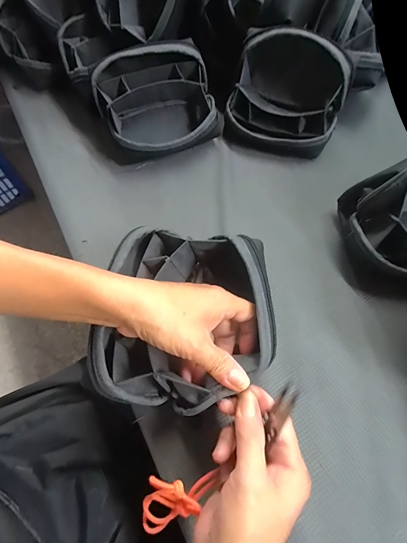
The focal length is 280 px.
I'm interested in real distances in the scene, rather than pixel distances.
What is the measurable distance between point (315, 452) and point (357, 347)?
0.394 ft

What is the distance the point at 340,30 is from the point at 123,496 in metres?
0.69

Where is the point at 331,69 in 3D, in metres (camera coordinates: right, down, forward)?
(0.177, -0.279, 0.391)

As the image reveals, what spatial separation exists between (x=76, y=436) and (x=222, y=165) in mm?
436

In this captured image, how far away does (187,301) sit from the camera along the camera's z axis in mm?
201

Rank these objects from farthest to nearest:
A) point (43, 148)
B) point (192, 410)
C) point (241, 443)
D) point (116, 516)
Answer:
1. point (43, 148)
2. point (116, 516)
3. point (192, 410)
4. point (241, 443)

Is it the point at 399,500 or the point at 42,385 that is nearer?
the point at 399,500

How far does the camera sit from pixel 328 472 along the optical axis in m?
0.26

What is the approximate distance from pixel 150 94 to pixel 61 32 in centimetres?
20.5

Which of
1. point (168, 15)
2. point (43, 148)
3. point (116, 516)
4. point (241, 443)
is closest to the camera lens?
point (241, 443)

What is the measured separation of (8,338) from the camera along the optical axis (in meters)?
1.15

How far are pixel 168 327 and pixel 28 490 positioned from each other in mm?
309

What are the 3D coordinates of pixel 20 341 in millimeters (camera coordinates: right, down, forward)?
(-743, 285, 1155)

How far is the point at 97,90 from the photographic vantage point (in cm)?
40.3

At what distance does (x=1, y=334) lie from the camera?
1162 millimetres

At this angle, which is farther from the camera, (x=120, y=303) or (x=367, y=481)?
(x=367, y=481)

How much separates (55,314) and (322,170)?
1.359ft

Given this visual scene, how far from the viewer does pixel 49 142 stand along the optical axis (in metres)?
0.47

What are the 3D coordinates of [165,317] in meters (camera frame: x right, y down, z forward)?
(-0.025, 0.031, 0.190)

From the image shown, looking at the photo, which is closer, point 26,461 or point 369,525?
point 369,525

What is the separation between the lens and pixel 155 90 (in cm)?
41.9

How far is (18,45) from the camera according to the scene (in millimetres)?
515

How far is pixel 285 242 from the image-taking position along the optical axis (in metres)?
0.40
